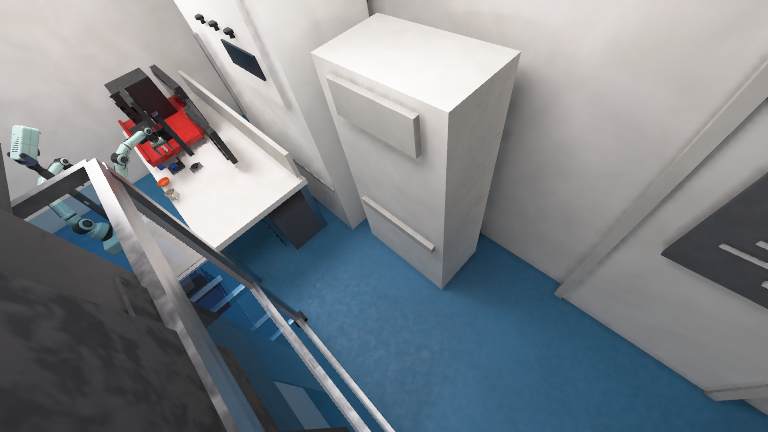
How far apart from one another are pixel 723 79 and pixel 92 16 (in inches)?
194.01

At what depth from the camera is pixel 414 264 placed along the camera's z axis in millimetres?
2707

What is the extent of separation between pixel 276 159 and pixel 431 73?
6.052 feet

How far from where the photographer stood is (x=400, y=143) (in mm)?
1423

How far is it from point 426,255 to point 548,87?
1.363m

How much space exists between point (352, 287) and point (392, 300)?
40.0 cm

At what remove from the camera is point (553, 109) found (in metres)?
1.548

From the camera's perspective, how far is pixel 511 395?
210.7 cm

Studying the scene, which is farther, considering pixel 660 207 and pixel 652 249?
pixel 652 249

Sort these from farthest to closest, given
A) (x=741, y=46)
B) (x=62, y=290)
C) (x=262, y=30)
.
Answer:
(x=262, y=30) > (x=741, y=46) > (x=62, y=290)

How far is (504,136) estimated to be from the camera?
1.896m

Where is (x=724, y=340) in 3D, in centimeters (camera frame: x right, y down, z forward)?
(185.9, 68.0, 160.8)

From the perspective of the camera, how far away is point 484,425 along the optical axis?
203.4 cm

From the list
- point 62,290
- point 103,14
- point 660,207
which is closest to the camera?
point 62,290

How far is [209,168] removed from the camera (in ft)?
9.324

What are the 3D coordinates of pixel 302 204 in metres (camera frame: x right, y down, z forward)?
(-0.767, -0.108, 2.773)

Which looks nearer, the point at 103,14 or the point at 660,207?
the point at 660,207

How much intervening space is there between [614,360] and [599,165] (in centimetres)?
152.6

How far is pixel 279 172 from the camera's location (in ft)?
8.746

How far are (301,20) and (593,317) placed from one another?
2.898 metres

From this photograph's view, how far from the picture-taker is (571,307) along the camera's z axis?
237.8cm

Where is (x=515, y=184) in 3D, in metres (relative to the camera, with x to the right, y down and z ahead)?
(0.941, -0.225, 2.108)

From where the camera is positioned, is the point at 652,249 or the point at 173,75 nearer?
the point at 652,249
